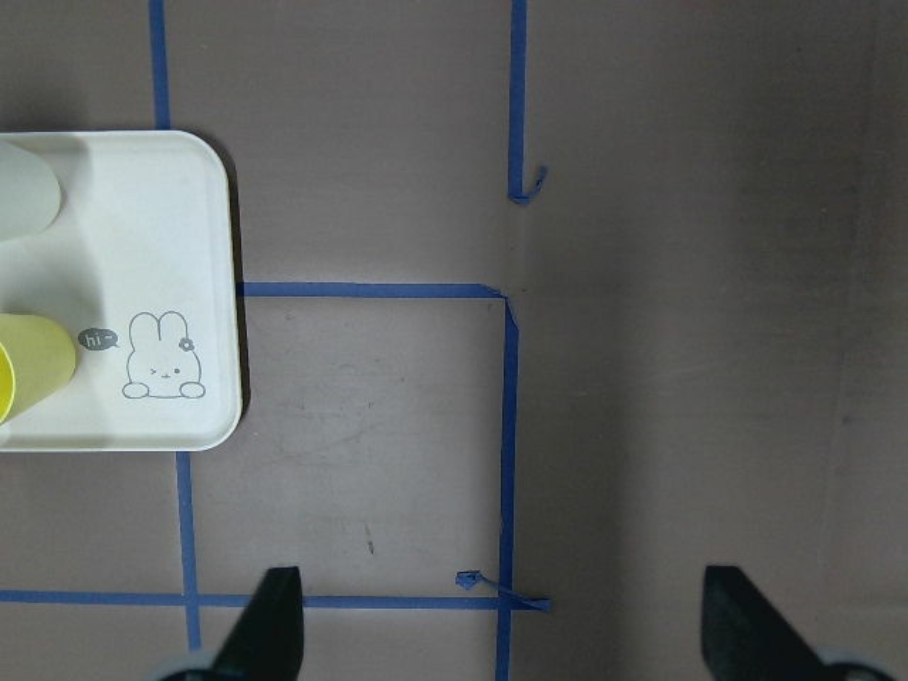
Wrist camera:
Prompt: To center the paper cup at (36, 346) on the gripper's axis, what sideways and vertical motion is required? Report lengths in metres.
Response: Left: 0.284 metres and up: 0.026 metres.

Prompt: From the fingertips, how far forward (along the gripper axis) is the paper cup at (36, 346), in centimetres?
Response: 26.2 centimetres.

